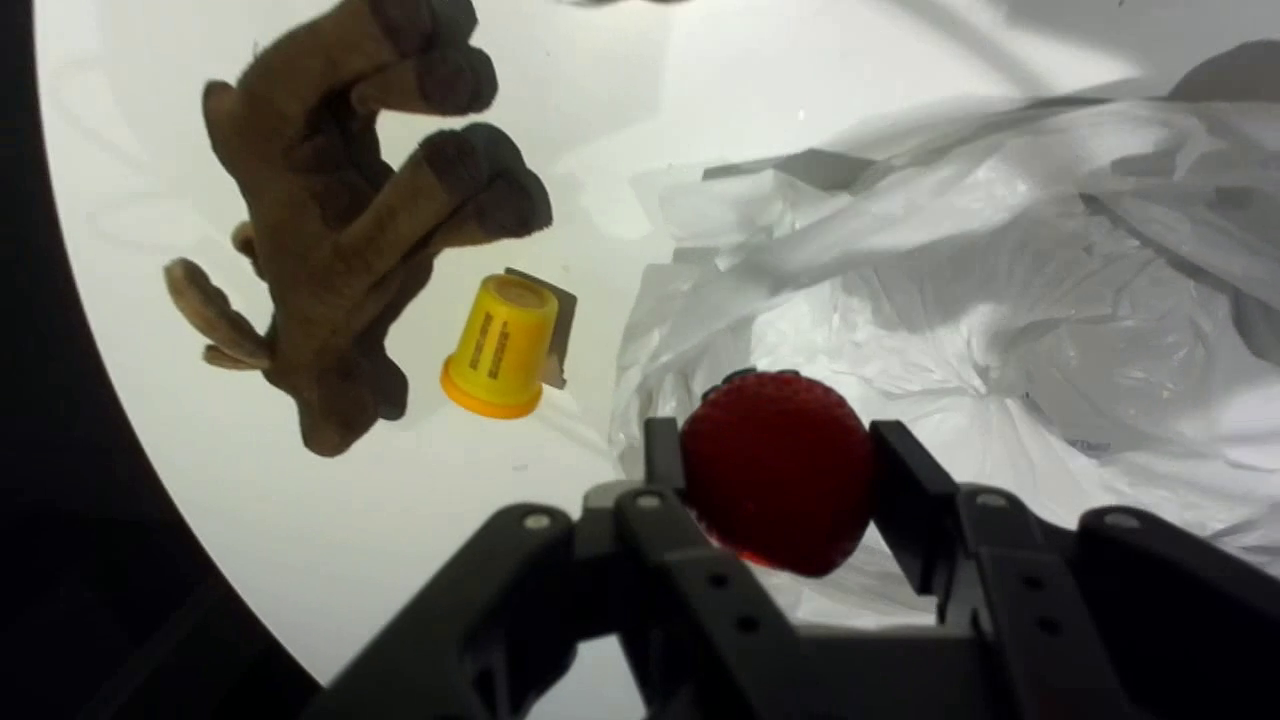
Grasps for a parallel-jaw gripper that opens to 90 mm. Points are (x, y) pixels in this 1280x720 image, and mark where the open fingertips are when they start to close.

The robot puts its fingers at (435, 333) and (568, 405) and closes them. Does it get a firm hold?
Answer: Yes

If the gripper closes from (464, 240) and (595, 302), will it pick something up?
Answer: No

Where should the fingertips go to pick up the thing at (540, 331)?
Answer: [[421, 318], [587, 375]]

